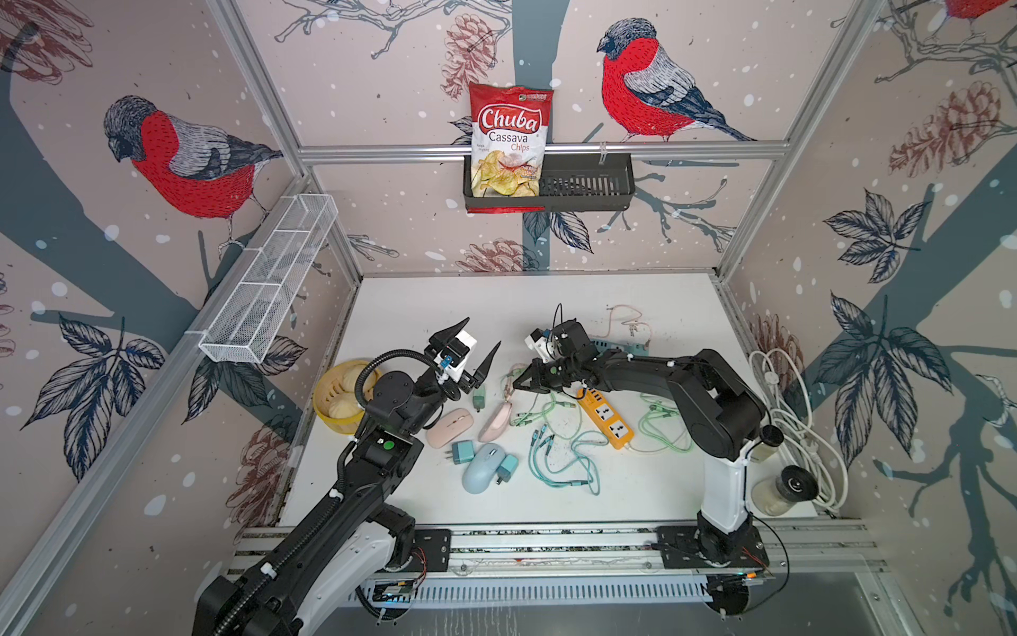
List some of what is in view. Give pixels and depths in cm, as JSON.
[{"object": "teal charging cable", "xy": [580, 471], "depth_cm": 84.9}]
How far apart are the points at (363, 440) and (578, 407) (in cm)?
52.1
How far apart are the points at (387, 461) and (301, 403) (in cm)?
57.2
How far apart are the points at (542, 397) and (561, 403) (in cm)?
5.0
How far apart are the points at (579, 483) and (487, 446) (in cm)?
21.7
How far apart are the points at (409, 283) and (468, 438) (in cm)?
55.7
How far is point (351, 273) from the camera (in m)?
1.237
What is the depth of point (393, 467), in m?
0.544
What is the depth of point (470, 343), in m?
0.582
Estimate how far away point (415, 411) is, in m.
0.568
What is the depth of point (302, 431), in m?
0.964
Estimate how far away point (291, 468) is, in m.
0.902
